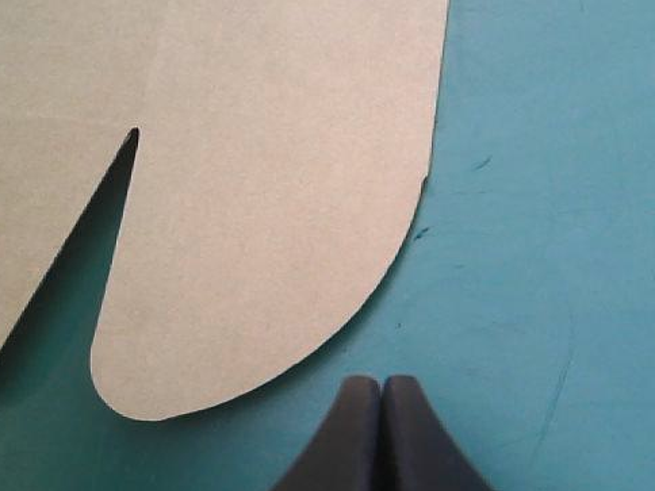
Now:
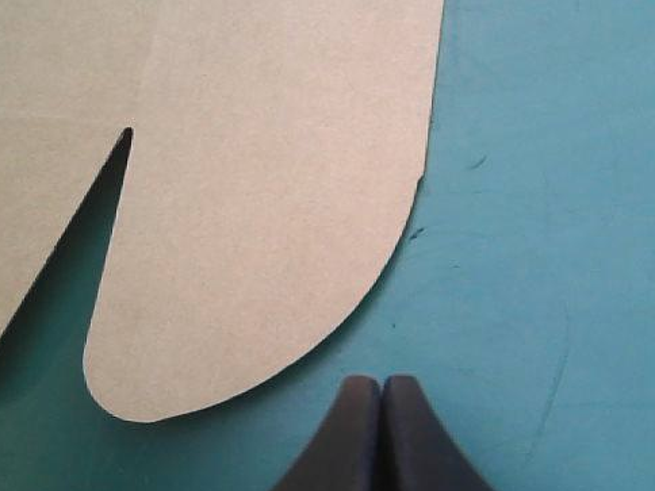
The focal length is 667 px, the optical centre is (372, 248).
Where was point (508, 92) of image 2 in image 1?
[512, 93]
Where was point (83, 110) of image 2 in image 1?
[90, 111]
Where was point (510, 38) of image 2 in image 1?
[515, 39]
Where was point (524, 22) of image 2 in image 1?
[528, 22]
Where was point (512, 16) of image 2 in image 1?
[516, 17]
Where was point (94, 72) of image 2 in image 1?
[100, 73]
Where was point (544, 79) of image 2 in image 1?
[549, 79]
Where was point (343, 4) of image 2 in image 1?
[348, 5]
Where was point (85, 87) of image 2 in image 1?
[92, 88]
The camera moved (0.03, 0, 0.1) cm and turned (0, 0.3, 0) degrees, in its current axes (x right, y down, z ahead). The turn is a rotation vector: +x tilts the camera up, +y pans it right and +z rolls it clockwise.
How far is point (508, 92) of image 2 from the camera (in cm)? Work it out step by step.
In image 1: (512, 93)
Lens distortion: small
With the camera's turn undone = (512, 93) rotated by (0, -0.3, 0) degrees = (508, 93)
Parallax in y = 93 − 92 = 1 px, too small to triangulate
Estimated depth ≈ 20.1 cm
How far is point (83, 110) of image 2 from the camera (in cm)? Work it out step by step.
In image 1: (90, 111)
Lens distortion: small
With the camera's turn undone = (90, 111) rotated by (0, -0.3, 0) degrees = (86, 111)
Parallax in x = 86 − 83 = 3 px, too small to triangulate
Estimated depth ≈ 21.7 cm
